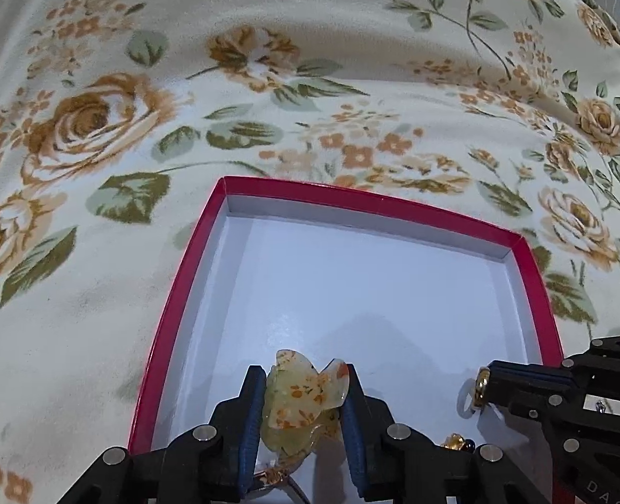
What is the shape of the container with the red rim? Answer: It is a shallow, four-sided box with an open top.
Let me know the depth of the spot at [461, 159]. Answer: Around 0.302 m.
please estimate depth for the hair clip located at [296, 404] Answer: Around 0.109 m.
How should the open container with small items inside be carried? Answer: Keep it level so the small items inside don't slide around or spill out.
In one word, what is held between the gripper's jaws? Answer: Clip
